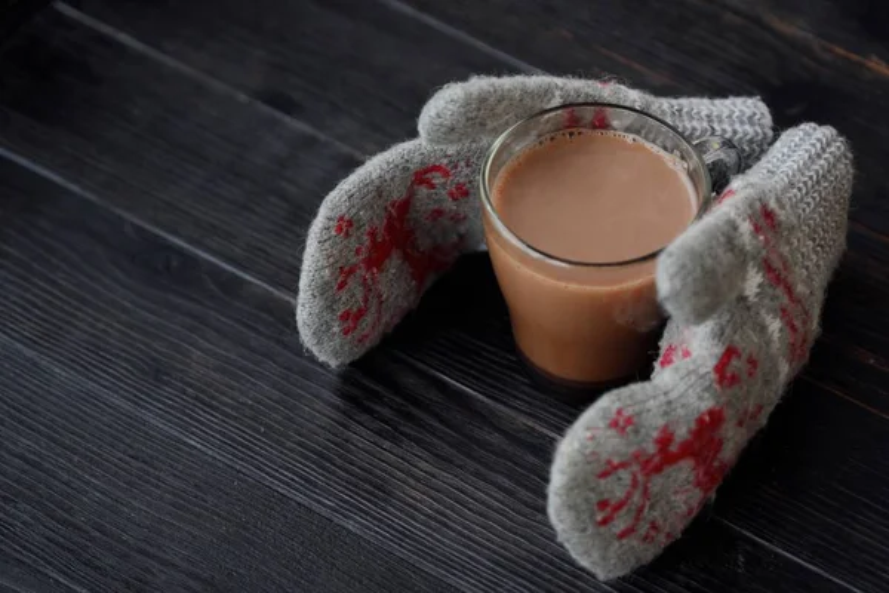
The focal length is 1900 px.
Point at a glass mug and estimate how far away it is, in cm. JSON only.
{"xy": [587, 294], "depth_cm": 71.7}
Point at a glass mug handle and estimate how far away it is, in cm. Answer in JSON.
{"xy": [719, 160], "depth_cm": 76.6}
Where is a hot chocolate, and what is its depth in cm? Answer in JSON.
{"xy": [585, 248], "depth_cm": 72.9}
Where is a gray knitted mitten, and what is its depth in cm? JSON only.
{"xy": [443, 200], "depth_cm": 79.0}
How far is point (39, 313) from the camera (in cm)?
83.2
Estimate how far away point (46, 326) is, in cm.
82.8
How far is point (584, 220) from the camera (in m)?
0.736
